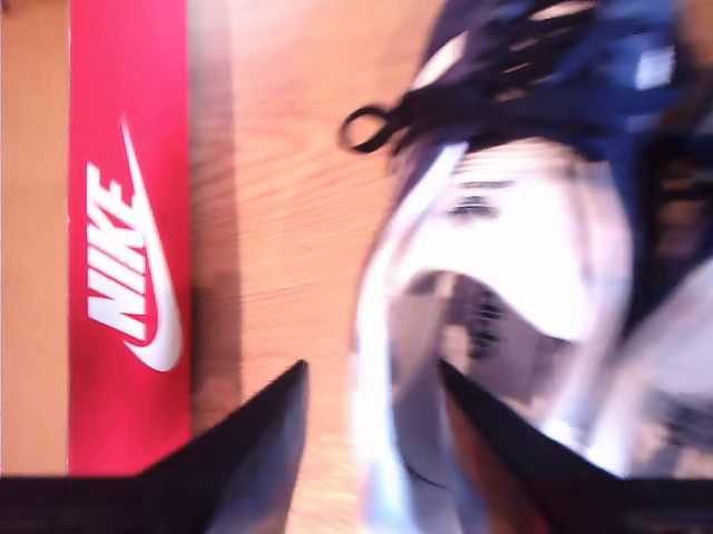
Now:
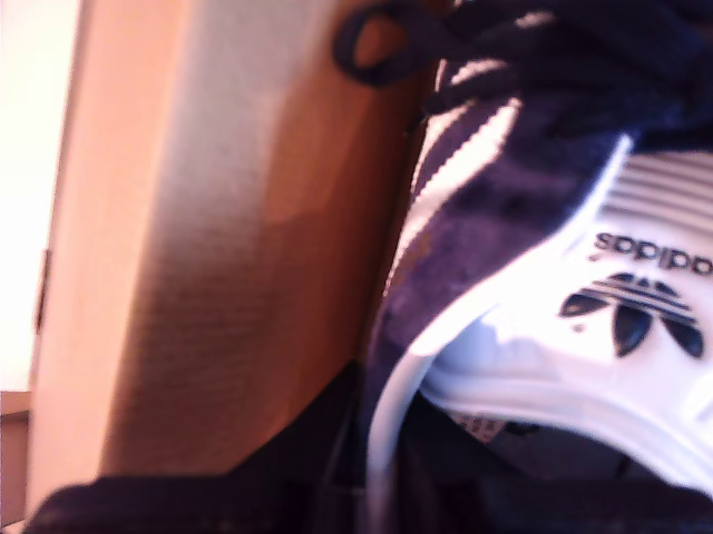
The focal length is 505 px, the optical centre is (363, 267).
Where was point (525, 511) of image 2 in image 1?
on the gripper
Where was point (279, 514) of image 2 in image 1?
on the gripper
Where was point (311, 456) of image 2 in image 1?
on the gripper
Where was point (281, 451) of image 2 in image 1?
on the gripper
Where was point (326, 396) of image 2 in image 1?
on the gripper
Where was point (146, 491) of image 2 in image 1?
on the gripper
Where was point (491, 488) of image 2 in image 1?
on the gripper
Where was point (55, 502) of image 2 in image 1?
on the gripper
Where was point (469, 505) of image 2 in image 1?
on the gripper
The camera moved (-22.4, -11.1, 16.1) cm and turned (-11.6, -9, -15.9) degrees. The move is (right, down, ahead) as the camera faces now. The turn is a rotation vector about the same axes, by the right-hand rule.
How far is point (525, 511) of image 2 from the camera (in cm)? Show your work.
Match in image 1: it moves with the camera, so can't triangulate
Depth ≈ 5.3 cm
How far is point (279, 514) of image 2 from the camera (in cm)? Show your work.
Match in image 1: it moves with the camera, so can't triangulate
Depth ≈ 5.4 cm
